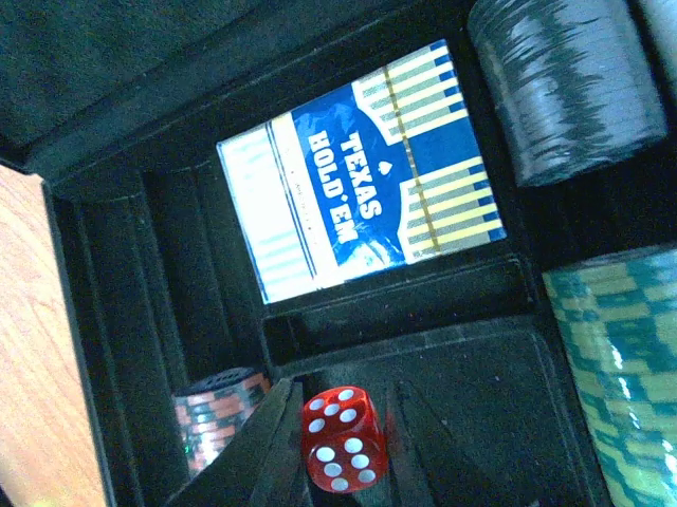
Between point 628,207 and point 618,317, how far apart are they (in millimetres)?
43

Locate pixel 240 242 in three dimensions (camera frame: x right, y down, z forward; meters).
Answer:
(-0.039, -0.004, 0.164)

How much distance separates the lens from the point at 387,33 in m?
0.132

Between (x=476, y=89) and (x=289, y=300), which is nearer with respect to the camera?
(x=476, y=89)

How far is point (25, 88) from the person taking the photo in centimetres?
15.8

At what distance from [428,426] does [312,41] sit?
124mm

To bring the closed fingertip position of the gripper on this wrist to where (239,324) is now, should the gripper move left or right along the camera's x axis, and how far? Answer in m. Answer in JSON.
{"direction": "left", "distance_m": 0.046}

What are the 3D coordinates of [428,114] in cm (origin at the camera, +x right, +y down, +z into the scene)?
(2.9, -4.4, 13.2)

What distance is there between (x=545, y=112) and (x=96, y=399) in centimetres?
21.5

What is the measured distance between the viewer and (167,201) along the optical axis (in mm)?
188

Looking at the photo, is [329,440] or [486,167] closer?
[329,440]

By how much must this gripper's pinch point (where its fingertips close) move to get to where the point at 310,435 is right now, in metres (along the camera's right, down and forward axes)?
(-0.006, -0.005, -0.031)

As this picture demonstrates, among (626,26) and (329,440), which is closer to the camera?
(329,440)

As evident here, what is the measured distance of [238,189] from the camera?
6.21 inches

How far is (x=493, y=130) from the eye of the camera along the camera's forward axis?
12.7 cm

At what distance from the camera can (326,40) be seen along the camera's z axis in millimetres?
134

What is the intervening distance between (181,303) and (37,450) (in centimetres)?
17.2

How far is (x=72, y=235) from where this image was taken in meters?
0.199

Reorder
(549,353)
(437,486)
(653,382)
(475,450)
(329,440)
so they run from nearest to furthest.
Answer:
(437,486) < (329,440) < (653,382) < (549,353) < (475,450)

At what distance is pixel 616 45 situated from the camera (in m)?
0.105

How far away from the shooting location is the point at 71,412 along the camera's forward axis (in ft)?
0.798

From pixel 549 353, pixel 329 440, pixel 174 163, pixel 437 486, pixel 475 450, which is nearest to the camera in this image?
pixel 437 486

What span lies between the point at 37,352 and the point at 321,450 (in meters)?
0.258

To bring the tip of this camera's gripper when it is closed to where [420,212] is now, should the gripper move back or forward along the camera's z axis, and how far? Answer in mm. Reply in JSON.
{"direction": "forward", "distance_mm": 39}

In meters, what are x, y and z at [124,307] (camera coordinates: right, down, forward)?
(-0.105, 0.027, 0.202)

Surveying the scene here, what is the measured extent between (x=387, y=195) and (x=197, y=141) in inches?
3.38

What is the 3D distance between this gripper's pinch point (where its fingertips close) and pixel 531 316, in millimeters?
67
